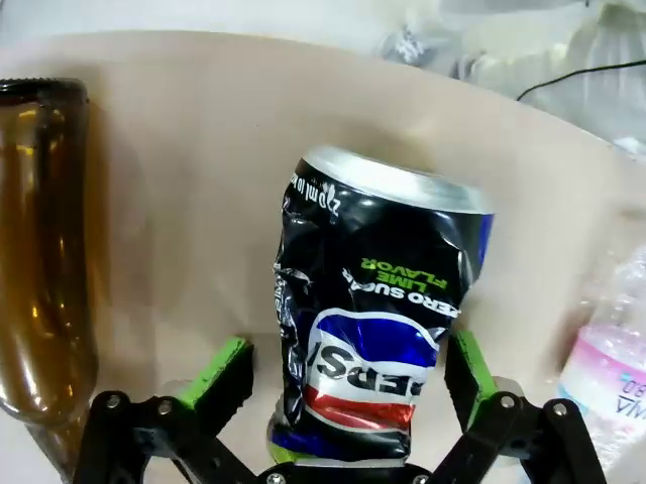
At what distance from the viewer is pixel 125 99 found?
10.8 cm

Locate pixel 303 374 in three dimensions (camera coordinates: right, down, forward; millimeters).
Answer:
(-3, 37, 104)

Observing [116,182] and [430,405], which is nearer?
[116,182]

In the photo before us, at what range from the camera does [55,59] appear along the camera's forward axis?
9.7 centimetres

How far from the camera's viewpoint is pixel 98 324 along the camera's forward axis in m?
0.13

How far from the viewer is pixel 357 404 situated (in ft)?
0.33

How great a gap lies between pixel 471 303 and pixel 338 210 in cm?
9.1

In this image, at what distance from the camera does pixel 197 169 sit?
0.395 feet

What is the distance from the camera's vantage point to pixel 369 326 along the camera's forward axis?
0.304ft

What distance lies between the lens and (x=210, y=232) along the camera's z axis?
0.13 metres

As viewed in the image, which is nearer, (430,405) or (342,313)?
(342,313)

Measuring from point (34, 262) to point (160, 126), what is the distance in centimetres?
6.2

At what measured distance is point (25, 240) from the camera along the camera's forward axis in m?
0.09

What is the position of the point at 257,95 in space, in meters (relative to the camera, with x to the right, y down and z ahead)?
(-0.019, -0.053, 0.116)

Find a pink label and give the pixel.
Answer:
(605,363)

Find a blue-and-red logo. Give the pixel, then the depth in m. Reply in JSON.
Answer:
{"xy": [379, 317], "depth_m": 0.092}

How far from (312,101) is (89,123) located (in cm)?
8.1

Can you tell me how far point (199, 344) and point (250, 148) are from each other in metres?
0.08

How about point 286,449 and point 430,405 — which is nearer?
point 286,449
